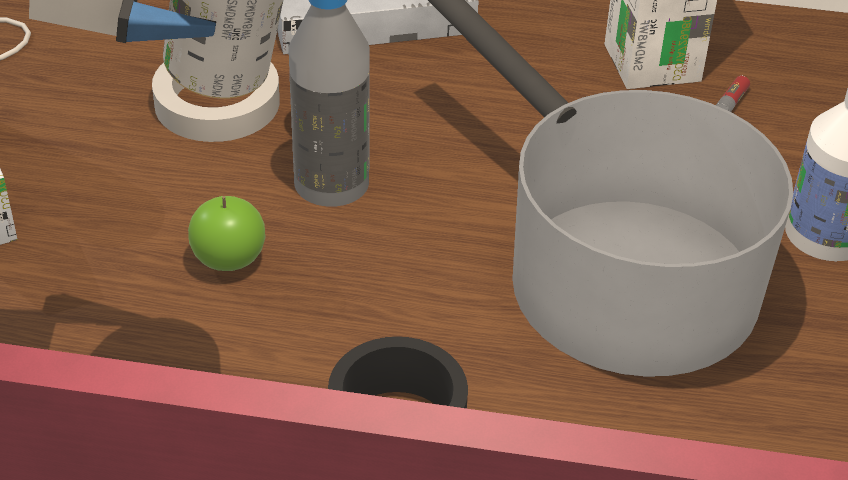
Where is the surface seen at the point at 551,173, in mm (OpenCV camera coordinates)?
(101, -53, 1172)

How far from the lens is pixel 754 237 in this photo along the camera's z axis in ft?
3.80

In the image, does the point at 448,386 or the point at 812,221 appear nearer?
the point at 448,386

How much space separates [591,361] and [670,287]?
0.333ft

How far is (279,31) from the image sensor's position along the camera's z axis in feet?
4.52

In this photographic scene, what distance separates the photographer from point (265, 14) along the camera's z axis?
86.2 cm

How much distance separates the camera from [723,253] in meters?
1.18

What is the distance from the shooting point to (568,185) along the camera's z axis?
1196mm

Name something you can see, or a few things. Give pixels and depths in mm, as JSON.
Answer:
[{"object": "battery", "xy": [734, 93], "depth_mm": 1324}]

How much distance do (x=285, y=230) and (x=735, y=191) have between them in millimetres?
361

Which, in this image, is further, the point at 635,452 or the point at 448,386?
the point at 448,386

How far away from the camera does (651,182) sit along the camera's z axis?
1.21 metres

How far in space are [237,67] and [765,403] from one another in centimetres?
46.3

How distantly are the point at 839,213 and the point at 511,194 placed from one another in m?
0.27

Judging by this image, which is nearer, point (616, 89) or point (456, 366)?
point (456, 366)

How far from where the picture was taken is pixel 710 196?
3.909ft

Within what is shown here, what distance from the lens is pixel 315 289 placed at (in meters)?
1.15

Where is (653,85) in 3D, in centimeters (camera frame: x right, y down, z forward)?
(21.0, -14.1, 135.0)
